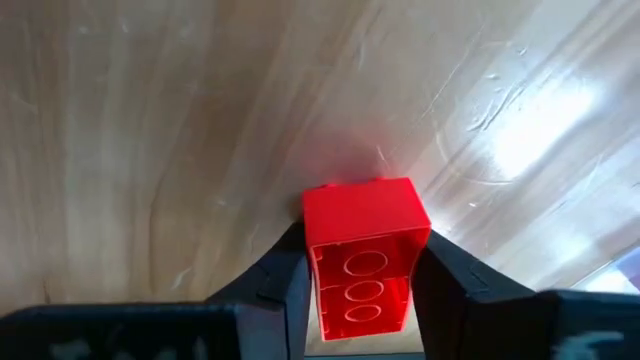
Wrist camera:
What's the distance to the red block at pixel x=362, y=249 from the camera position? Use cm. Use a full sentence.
The red block at pixel x=362, y=249 has a depth from the camera of 8cm.

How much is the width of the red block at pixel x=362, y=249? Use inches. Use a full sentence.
The width of the red block at pixel x=362, y=249 is 1in.

